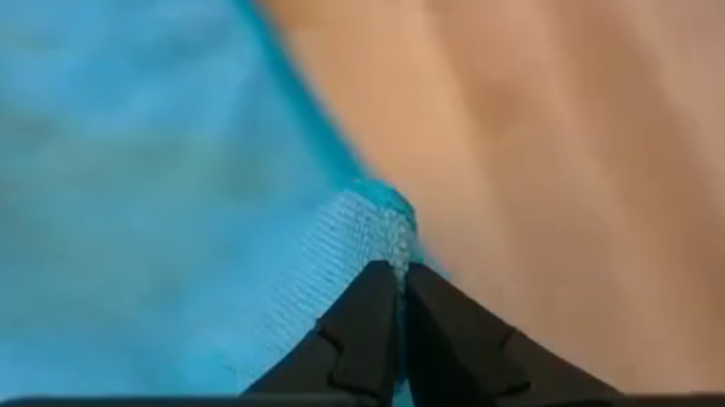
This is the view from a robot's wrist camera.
How far should I advance the hand so its fingertips are level with the blue towel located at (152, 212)? Report lengths in inches. Tell me briefly. I'd say 3.1 inches.
How far to the side of the end effector does the blue towel lie? Report lengths in inches. Tell me briefly. Looks like 3.1 inches to the left.
